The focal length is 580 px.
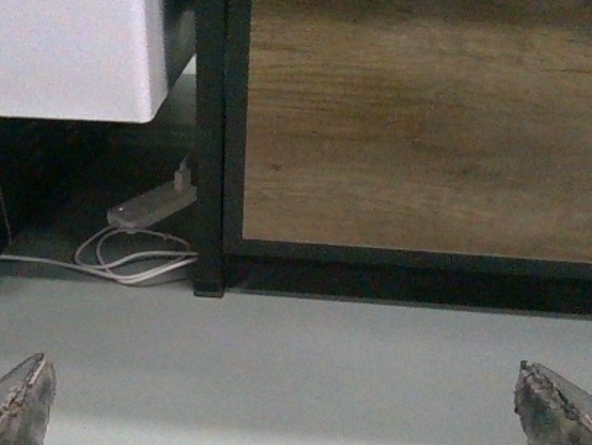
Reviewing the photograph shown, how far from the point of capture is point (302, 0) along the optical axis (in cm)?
76.8

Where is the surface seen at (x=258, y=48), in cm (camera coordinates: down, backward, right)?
(-23.3, -79.6, -5.2)

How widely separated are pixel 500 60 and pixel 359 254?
1.123 ft

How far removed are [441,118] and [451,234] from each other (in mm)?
187

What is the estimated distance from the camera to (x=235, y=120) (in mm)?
836

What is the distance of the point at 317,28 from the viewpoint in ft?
2.577

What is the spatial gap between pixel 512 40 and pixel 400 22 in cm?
14.7

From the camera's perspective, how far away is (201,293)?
0.956m

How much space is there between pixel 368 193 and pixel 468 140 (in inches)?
6.24

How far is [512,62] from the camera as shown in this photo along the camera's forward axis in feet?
2.654

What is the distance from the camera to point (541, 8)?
77.5cm

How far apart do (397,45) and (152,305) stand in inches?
20.93

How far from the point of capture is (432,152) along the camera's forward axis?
870mm

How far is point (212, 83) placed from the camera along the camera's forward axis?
808 millimetres

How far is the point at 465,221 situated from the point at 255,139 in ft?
1.130

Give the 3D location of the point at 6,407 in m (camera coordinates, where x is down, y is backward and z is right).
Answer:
(0.026, -0.077, -0.041)

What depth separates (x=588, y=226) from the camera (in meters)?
0.926

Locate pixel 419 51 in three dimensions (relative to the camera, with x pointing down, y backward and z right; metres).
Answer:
(-0.224, -0.800, 0.160)
